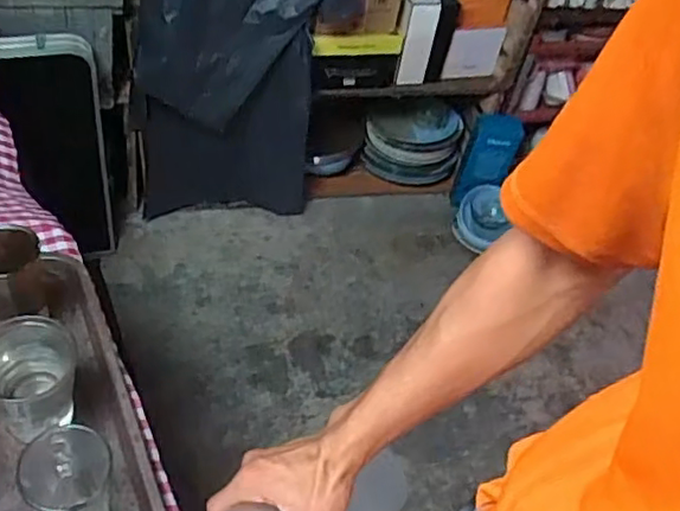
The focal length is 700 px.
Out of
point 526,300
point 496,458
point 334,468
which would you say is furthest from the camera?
point 496,458

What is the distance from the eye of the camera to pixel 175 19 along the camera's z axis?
4.701ft

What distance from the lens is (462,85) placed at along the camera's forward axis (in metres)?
1.784

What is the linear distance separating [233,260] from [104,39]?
61.7cm

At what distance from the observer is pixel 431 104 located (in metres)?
1.861

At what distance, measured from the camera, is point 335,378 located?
156.2 centimetres

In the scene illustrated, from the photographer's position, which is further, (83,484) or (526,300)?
(83,484)

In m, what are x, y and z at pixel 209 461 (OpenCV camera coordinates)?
(-0.261, 0.408, 1.375)

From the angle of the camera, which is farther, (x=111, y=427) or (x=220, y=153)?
(x=220, y=153)

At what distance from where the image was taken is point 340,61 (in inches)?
64.70

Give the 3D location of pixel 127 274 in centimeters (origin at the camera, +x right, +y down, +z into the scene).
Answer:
(-52.1, 4.6, 166.4)

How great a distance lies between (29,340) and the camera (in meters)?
0.681

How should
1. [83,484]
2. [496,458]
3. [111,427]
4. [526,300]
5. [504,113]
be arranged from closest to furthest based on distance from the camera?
[526,300]
[83,484]
[111,427]
[496,458]
[504,113]

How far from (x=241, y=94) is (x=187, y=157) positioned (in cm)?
22.7

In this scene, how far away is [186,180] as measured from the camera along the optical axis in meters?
1.771

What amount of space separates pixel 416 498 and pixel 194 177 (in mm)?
927

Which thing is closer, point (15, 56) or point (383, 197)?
point (15, 56)

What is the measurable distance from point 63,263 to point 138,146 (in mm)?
921

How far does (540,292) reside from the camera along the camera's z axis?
18.94 inches

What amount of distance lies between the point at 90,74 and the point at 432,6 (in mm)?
779

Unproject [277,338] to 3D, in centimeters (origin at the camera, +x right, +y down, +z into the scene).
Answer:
(-14.6, 19.0, 160.7)

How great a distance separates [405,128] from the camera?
190.2cm

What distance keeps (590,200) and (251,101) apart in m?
1.335
